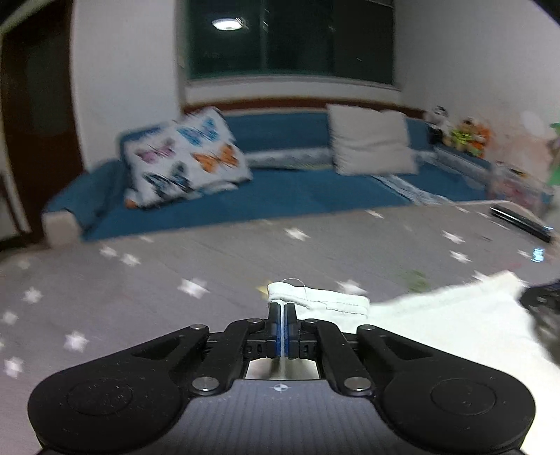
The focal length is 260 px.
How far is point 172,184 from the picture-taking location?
45.91 inches

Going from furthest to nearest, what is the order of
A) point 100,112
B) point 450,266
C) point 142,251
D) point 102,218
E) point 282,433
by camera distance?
point 100,112 → point 102,218 → point 142,251 → point 450,266 → point 282,433

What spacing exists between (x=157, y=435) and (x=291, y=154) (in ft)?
5.534

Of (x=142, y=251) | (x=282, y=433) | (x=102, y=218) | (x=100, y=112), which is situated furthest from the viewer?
(x=100, y=112)

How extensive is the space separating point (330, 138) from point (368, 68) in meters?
1.313

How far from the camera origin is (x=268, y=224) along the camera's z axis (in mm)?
355

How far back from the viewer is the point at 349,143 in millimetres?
1513

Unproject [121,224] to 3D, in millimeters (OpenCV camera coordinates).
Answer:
(-745, -101, 1036)

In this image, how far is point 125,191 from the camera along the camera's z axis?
1304mm

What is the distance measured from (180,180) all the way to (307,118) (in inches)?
34.54

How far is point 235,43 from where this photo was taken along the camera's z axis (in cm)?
176.9

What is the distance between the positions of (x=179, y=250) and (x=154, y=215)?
0.941 metres

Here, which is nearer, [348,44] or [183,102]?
[183,102]

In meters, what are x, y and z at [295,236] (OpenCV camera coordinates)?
(0.015, -0.014, 0.331)

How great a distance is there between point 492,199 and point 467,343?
154.8 cm

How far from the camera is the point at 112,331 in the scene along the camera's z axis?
19.8 cm

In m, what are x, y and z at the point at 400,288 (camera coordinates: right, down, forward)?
(0.121, 0.042, 0.247)

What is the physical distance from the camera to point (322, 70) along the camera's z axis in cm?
204.5

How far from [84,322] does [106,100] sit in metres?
1.768

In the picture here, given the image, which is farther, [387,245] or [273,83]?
[273,83]

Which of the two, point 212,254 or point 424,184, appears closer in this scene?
point 212,254

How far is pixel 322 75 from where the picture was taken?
2066 mm

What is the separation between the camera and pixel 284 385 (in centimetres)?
6.0
